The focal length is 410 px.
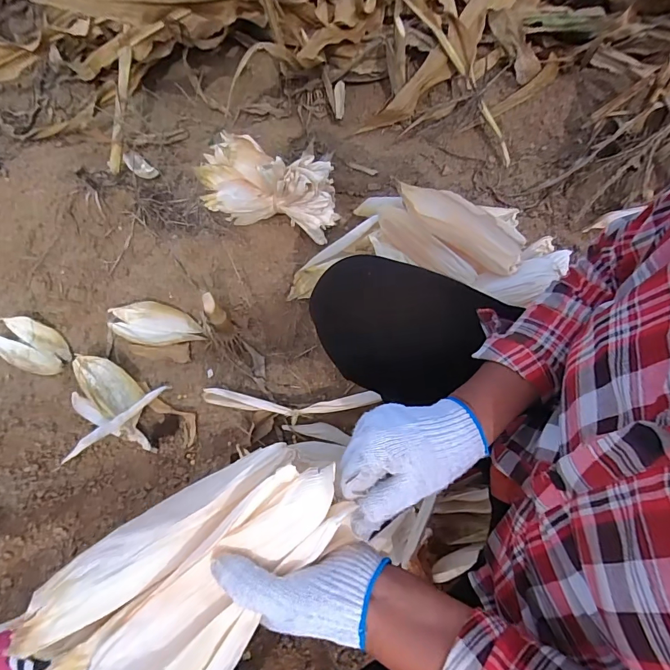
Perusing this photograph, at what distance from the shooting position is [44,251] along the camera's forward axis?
101.2 centimetres

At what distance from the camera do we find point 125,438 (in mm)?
820

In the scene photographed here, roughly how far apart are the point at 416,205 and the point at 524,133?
64.3 centimetres

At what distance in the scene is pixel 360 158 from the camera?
1152 millimetres

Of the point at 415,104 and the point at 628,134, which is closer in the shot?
the point at 628,134

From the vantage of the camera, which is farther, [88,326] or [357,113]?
[357,113]

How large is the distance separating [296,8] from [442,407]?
1180 mm

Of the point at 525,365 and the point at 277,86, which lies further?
the point at 277,86

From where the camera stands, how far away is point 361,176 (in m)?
1.115

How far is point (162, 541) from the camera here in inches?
12.54

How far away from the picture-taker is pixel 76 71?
1.298 m

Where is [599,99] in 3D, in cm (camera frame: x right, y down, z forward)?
(70.7, -62.9, 110.1)

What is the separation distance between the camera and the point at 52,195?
105.4 cm

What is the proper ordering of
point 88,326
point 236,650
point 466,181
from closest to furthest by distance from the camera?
1. point 236,650
2. point 88,326
3. point 466,181

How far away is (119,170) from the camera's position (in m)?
1.050

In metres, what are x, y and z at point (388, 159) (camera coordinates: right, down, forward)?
(0.145, -0.481, 1.127)

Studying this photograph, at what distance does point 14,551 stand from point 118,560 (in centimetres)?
49.8

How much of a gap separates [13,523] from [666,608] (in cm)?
84.9

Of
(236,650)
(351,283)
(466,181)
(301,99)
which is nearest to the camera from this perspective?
(236,650)

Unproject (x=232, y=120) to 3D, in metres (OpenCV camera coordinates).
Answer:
(-0.310, -0.649, 1.244)

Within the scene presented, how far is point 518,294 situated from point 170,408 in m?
0.700

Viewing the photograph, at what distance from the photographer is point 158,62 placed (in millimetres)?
1262

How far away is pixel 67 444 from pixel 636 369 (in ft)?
3.050
